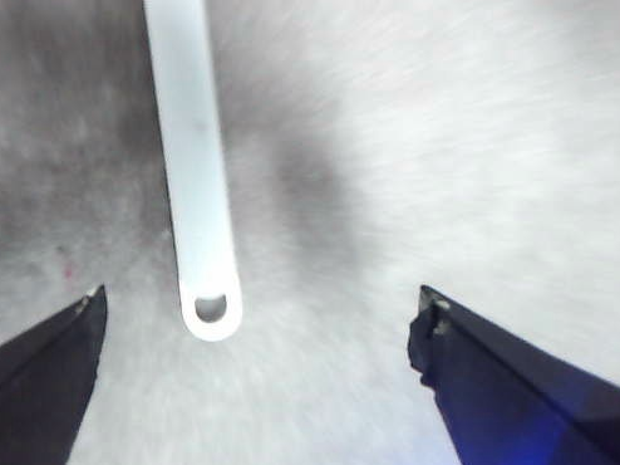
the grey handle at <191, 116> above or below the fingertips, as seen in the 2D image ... above
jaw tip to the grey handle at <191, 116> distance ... 7.7 centimetres
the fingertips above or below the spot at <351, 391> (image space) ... above
